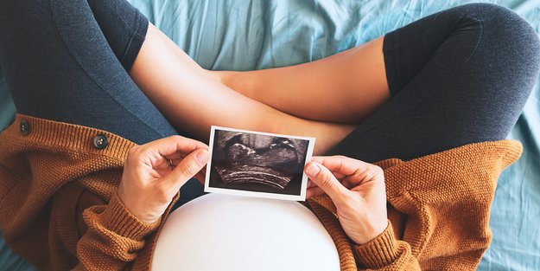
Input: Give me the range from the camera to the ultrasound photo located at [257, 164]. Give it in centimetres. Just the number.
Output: 75.7
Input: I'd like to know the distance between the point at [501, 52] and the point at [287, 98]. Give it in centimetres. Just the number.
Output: 30.4
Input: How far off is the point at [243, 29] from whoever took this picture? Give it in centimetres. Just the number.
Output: 109.0
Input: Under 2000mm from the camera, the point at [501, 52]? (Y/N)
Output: Y
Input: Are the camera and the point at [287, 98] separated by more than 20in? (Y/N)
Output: Y
